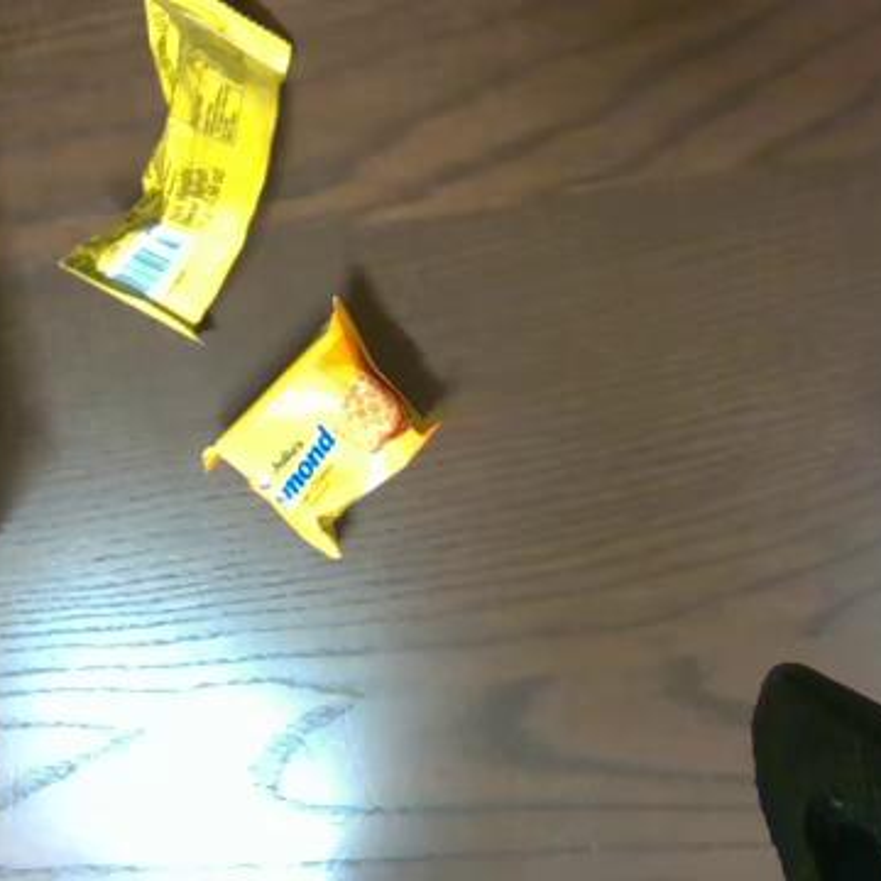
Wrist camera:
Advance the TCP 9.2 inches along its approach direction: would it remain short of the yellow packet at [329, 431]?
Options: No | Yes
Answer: No
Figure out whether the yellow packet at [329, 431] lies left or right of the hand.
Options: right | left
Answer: left
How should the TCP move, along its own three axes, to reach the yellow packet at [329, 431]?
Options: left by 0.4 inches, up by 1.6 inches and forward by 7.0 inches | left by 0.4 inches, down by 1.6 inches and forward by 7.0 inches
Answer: left by 0.4 inches, down by 1.6 inches and forward by 7.0 inches
